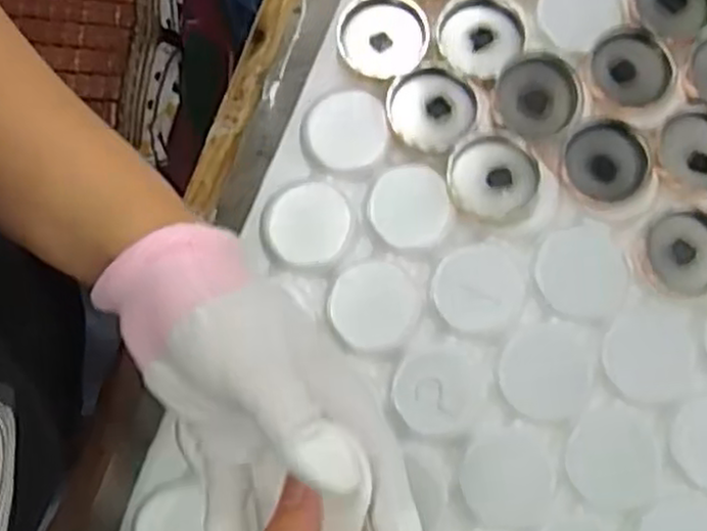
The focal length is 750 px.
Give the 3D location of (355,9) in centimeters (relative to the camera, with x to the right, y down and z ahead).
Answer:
(0.1, -14.2, 42.7)

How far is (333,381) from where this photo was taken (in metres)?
0.29

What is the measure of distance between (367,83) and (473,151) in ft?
0.23

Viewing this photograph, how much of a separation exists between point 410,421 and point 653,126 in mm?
208

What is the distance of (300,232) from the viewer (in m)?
0.40

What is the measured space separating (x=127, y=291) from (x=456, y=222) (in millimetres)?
181

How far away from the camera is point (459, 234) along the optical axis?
399 mm

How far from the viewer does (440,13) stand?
0.43 metres

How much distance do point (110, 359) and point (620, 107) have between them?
42.2 centimetres

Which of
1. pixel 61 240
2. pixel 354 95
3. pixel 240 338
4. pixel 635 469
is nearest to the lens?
pixel 240 338

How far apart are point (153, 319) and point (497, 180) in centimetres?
20.0

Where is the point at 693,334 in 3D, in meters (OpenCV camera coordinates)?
(0.178, 0.036, 0.392)

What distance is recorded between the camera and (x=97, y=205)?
305 mm

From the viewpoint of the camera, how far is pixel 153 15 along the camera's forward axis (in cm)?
94.0

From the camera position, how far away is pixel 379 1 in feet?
1.41

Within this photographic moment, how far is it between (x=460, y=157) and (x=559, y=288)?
0.09m

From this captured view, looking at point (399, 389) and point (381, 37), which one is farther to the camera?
point (381, 37)

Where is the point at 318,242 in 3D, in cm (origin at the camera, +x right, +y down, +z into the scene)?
(-1.9, -1.2, 40.0)

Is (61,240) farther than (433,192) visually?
No

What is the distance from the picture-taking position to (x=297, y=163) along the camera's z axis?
41.6 centimetres

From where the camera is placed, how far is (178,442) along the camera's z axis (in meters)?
0.39

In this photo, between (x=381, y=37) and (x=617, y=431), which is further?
(x=381, y=37)

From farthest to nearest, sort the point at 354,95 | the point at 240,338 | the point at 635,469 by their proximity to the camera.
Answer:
the point at 354,95, the point at 635,469, the point at 240,338
